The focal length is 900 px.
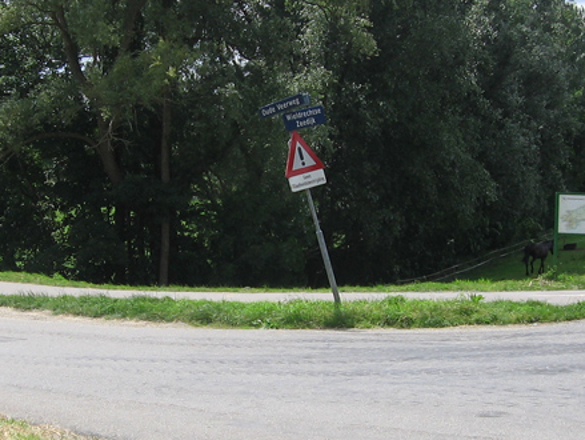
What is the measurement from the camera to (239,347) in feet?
38.0

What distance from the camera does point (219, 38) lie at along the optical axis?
29.6 metres

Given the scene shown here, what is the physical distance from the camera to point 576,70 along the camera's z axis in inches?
1812

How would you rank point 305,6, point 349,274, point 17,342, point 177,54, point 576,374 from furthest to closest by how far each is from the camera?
point 349,274 → point 305,6 → point 177,54 → point 17,342 → point 576,374

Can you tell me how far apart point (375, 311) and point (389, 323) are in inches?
16.1

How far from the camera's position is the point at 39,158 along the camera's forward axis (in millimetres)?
33256

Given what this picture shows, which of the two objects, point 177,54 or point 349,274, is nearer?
point 177,54

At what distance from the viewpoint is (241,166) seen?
30.0 meters

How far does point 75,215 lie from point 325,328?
22.9m

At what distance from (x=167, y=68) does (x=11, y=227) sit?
13.3 m

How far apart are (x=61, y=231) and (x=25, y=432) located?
28727mm

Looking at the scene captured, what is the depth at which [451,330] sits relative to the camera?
1257 centimetres

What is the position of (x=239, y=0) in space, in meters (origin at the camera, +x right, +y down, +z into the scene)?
(-1.83, -7.45, 30.78)

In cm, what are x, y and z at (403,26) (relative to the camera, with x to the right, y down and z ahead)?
(413, -726, 3425)

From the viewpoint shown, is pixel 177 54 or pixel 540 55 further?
pixel 540 55

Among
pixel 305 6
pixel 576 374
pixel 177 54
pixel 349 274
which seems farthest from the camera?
pixel 349 274

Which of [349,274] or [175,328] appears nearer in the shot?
[175,328]

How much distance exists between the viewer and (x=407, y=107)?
113 ft

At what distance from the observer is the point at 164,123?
31250mm

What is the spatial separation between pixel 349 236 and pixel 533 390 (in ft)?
91.3

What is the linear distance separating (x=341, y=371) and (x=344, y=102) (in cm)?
2486

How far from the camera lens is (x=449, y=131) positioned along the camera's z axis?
35.2 metres

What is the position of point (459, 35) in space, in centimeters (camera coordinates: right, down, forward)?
(620, -688, 3422)
